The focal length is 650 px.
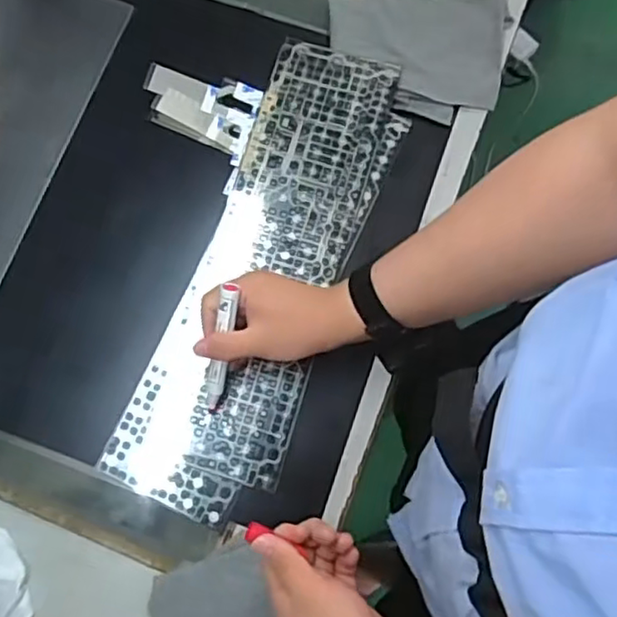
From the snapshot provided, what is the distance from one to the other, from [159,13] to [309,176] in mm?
259

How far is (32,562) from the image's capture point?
54.3 centimetres

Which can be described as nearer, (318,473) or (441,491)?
(441,491)

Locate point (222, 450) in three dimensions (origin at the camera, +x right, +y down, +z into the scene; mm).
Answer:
(-77, 126, 575)

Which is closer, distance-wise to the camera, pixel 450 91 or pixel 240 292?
pixel 240 292

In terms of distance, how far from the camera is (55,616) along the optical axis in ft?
1.769

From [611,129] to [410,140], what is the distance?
296 mm

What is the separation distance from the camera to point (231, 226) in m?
0.626

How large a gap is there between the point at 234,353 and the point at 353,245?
175 millimetres

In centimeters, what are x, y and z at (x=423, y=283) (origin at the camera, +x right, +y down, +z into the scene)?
(8.3, -1.8, 48.2)

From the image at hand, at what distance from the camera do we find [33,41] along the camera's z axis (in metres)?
0.649

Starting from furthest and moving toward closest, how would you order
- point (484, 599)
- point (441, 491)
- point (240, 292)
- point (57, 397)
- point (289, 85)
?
point (289, 85)
point (57, 397)
point (240, 292)
point (441, 491)
point (484, 599)

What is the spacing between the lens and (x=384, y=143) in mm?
660

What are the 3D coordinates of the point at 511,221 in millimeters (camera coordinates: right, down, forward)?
(132, -57, 436)

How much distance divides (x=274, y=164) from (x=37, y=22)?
0.296m

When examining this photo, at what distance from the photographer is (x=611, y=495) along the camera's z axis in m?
0.303

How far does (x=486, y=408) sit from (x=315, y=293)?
16.4 centimetres

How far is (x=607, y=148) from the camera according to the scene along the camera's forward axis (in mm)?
390

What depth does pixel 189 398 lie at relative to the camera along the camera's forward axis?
22.93 inches

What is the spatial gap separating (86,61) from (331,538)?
52.2 cm

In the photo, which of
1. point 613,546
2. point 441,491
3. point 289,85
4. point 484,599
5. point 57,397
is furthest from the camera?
point 289,85

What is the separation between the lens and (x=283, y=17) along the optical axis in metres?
0.690

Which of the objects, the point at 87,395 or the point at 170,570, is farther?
the point at 87,395
